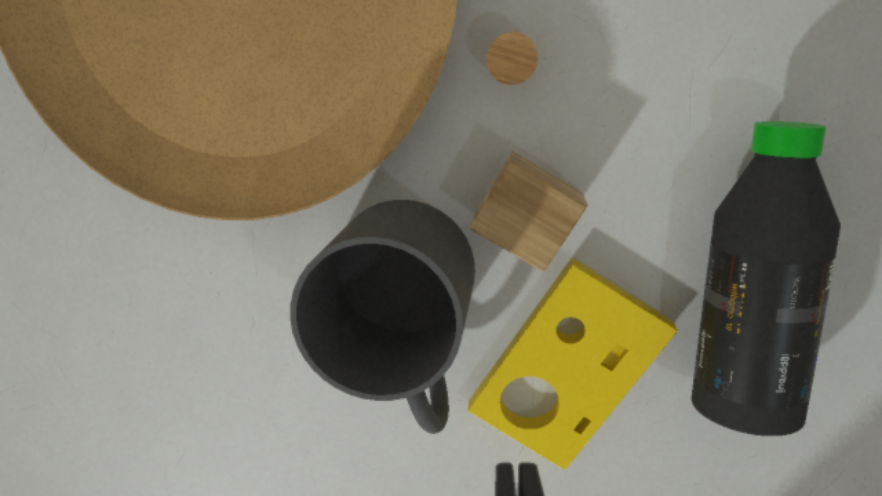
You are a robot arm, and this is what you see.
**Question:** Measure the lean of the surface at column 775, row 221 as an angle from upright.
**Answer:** approx. 57 degrees

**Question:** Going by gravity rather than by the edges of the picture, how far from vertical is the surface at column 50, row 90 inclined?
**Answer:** approx. 63 degrees

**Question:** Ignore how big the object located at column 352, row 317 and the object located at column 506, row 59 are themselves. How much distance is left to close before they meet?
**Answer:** approx. 7.7 cm

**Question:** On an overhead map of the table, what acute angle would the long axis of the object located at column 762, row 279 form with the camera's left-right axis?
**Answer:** approx. 89 degrees

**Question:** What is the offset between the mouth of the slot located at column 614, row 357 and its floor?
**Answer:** approx. 0.5 cm

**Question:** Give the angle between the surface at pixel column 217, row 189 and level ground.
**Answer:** approx. 25 degrees

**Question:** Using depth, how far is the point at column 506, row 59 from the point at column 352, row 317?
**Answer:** approx. 16.3 cm

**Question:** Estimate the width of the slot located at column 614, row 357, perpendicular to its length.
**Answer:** approx. 0.8 cm

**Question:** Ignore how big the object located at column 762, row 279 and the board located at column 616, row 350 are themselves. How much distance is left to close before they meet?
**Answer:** approx. 1.1 cm

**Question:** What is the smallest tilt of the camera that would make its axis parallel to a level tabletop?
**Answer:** approx. 72 degrees

